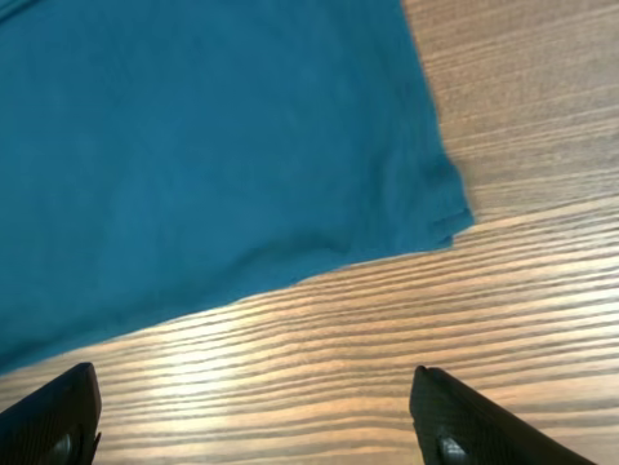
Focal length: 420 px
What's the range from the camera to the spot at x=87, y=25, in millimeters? 223 mm
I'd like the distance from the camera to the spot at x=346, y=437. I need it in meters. 0.294 m
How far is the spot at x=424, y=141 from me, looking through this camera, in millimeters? 227 mm
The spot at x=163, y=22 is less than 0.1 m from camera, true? nope
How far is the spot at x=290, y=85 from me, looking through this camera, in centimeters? 22.4 cm
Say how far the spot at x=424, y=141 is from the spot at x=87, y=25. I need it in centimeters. 19.8 cm
